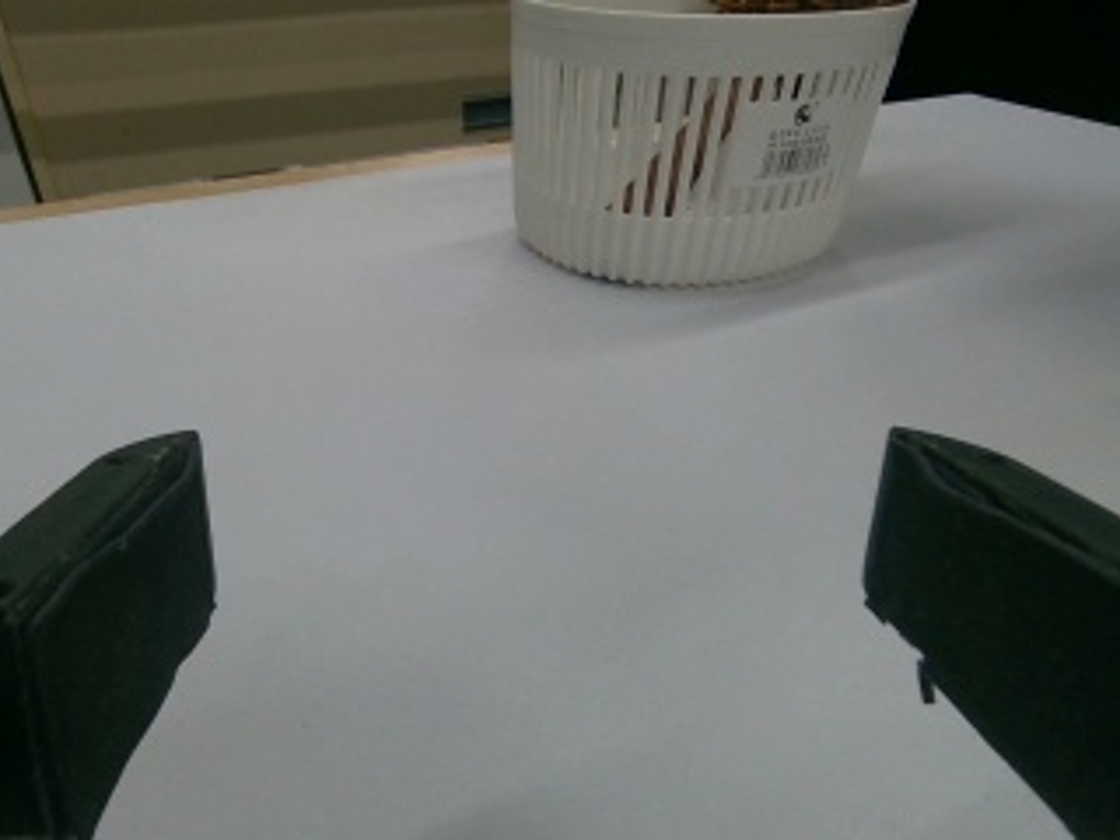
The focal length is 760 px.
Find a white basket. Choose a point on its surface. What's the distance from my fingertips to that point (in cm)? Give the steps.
Where the fingertips would meet: pixel (520, 470), depth ≈ 11.4 cm
White basket: pixel (694, 127), depth ≈ 26.8 cm
Ahead = object depth - fingertip depth = 26.8 - 11.4 = 15.4 cm
Right of the fingertips ≈ 7.5 cm
Down from the fingertips ≈ -11.1 cm
Straight-line distance = √(ahead² + right² + down²) = √(15.4² + 7.5² + (-11.1)²) = 20.4 cm
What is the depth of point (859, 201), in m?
0.396
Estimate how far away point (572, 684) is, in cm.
15.7
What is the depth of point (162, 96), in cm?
128.5
